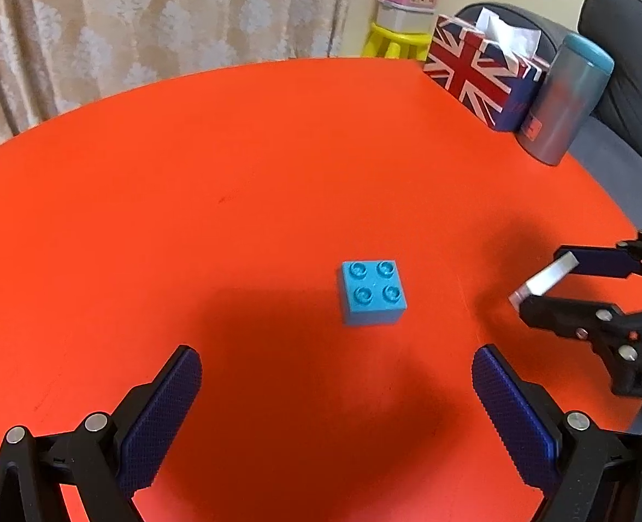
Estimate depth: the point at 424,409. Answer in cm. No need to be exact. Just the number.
16
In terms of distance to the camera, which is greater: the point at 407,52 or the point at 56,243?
point at 407,52
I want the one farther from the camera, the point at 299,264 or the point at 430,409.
point at 299,264
